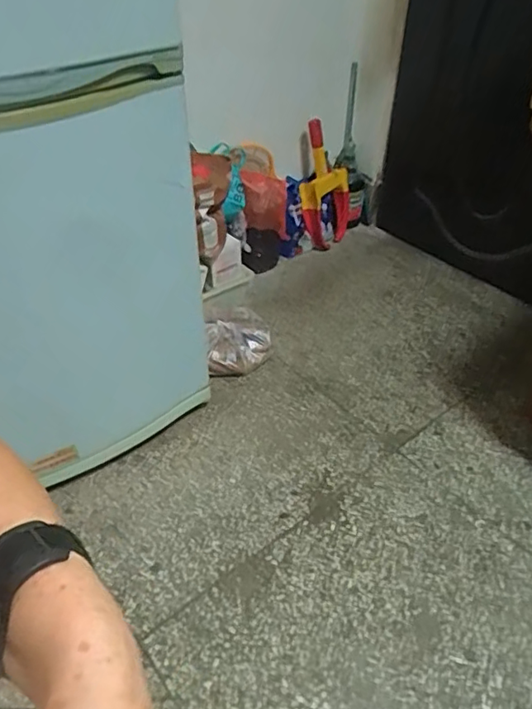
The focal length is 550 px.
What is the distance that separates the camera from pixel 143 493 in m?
1.218

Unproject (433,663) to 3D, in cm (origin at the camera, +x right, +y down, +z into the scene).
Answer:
(29.1, 53.8, 96.0)

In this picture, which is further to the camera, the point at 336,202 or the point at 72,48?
the point at 336,202

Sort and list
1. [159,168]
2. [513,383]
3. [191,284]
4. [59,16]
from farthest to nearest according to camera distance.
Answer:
[513,383] → [191,284] → [159,168] → [59,16]

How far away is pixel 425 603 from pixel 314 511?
0.277 metres

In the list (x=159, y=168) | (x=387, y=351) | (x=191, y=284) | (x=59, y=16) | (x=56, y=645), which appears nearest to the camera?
(x=56, y=645)

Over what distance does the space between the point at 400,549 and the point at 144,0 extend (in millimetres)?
1064

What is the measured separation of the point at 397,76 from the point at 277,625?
4.761 feet

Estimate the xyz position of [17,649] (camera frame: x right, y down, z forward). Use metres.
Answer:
(-0.114, 0.136, 0.254)

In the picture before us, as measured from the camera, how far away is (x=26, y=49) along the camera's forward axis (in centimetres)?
86.4

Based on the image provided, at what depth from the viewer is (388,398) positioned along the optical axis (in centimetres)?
142.2

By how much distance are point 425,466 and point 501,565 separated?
0.854ft

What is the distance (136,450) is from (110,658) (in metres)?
1.107

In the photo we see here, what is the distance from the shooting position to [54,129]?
110.4 cm

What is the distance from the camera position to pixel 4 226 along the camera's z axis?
1.242 m

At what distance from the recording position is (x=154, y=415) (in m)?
1.309

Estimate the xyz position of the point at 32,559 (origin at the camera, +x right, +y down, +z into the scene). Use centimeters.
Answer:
(-11.3, 9.9, 26.8)

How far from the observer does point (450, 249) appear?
1798mm

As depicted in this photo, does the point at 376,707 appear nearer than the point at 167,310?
Yes

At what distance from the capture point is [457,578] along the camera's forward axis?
107.4 centimetres

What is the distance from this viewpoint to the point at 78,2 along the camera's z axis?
2.775 feet

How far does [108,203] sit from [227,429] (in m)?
0.586

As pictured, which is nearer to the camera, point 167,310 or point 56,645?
point 56,645
